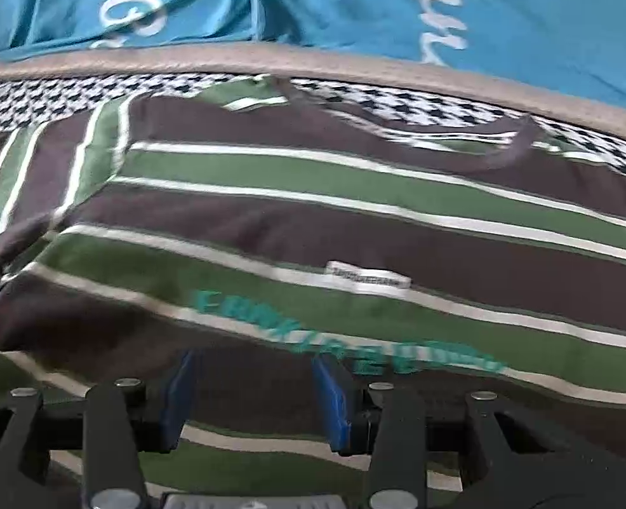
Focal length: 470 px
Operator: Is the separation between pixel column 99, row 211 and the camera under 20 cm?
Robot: no
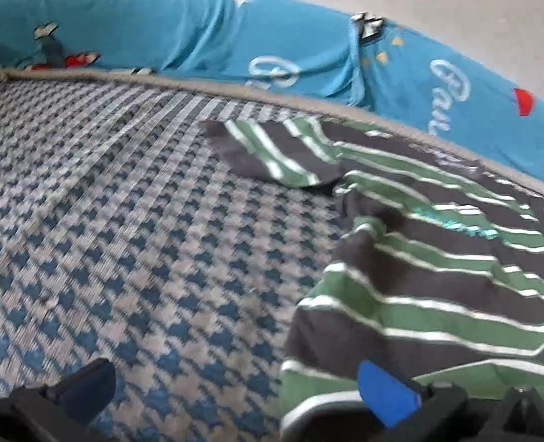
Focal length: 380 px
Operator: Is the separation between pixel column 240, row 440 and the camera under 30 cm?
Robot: yes
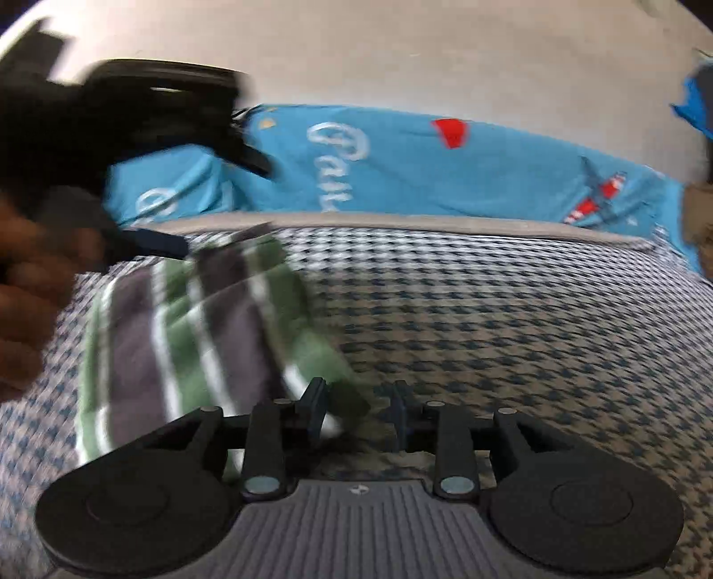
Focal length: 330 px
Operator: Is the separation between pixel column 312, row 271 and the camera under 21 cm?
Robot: no
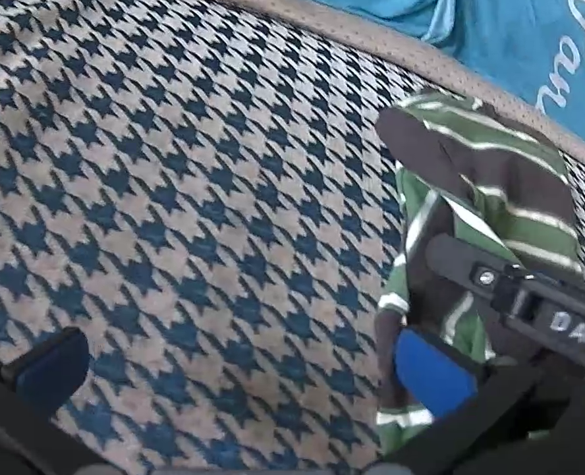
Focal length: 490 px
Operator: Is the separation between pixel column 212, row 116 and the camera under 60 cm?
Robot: yes
